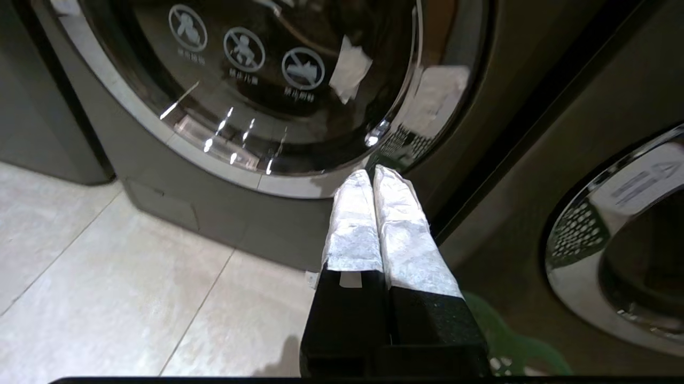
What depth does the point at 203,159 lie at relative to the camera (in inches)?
23.84

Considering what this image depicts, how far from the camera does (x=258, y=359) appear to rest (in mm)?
742

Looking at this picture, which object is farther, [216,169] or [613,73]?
[216,169]

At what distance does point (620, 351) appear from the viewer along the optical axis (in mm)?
676

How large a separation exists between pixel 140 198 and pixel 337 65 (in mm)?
638

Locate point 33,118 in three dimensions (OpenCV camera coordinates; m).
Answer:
(-0.641, -0.152, 0.704)

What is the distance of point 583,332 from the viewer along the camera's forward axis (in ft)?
2.16

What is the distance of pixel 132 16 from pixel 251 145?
234 millimetres

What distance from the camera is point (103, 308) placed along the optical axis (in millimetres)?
736

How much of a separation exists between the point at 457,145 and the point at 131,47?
18.96 inches

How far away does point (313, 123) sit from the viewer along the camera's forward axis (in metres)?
0.50

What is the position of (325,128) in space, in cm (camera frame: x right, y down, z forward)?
(-2.7, -9.4, 50.4)

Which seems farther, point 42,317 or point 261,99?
point 42,317

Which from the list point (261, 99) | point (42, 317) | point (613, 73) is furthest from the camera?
point (42, 317)

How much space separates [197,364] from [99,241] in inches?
15.15

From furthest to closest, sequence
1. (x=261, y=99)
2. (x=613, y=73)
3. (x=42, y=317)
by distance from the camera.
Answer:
1. (x=42, y=317)
2. (x=261, y=99)
3. (x=613, y=73)

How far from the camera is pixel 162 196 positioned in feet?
2.52

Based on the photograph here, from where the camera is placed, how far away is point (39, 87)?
2.119 ft

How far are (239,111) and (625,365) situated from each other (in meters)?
0.93

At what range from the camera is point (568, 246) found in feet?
1.61

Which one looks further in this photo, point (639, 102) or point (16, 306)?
point (16, 306)

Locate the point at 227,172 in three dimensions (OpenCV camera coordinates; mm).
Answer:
(-208, -37, 617)

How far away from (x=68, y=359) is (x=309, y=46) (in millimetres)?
757
